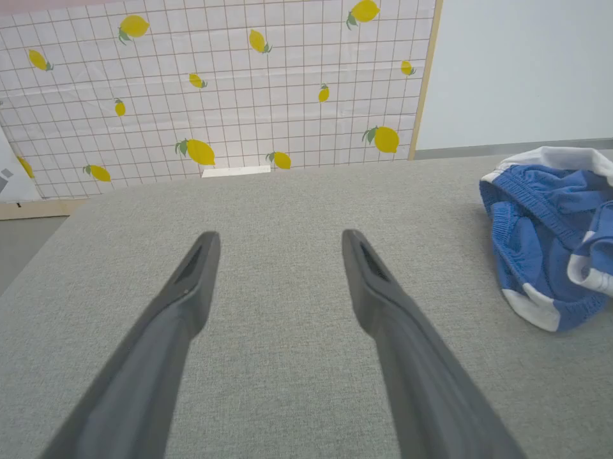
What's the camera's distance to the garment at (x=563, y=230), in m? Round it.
0.29m
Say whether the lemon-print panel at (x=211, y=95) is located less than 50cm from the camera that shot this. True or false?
false
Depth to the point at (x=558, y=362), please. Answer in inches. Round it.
10in
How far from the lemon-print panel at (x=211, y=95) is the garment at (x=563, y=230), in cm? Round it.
83cm
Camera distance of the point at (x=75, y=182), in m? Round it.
0.92m
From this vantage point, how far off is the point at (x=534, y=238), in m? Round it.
0.30m
